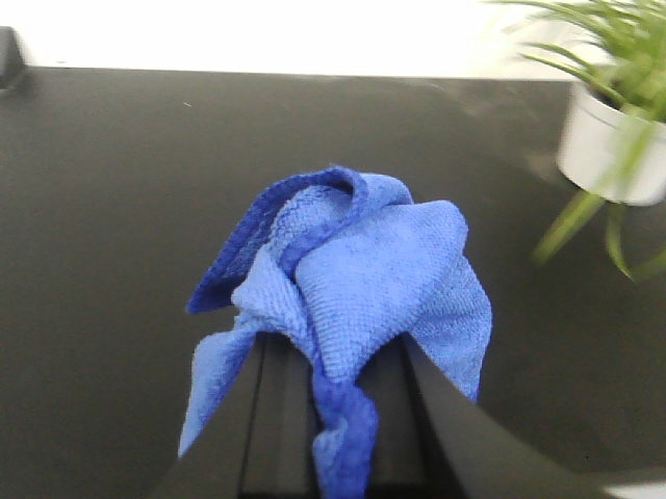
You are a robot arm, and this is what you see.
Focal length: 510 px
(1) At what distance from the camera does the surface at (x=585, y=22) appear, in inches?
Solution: 26.3 inches.
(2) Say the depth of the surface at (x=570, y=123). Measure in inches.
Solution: 29.0 inches.
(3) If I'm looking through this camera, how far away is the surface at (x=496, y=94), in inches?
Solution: 37.7 inches.
